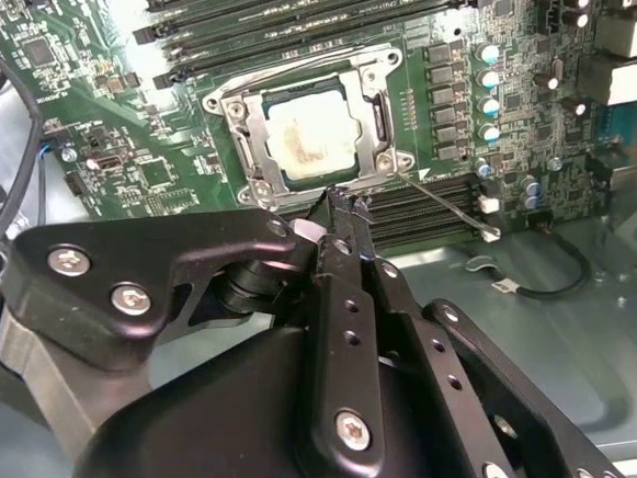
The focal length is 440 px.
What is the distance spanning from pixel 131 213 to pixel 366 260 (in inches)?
7.18

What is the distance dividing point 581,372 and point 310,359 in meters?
0.166

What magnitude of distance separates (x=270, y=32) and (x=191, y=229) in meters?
0.147

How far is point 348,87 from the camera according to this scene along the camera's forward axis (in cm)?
21.4

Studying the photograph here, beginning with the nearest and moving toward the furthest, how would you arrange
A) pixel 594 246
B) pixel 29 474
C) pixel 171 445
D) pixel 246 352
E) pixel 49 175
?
pixel 171 445
pixel 246 352
pixel 29 474
pixel 594 246
pixel 49 175

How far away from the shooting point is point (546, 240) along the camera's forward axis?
0.259 m

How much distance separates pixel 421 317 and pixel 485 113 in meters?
0.151

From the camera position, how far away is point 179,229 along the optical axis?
0.090m

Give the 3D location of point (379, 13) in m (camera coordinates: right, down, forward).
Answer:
(0.028, -0.105, 0.202)

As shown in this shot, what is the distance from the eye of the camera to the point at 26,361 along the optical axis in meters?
0.068

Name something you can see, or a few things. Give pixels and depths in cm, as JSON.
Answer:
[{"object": "cpu cover", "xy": [378, 116], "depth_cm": 22.5}]

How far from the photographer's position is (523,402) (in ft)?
0.308

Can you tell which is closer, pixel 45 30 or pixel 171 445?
pixel 171 445

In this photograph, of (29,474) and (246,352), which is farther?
(29,474)

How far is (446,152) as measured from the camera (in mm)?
235

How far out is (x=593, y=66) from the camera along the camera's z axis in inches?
8.20

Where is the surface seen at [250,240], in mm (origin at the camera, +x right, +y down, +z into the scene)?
(-16, 0, 101)

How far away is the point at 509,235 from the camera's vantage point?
27.2 centimetres
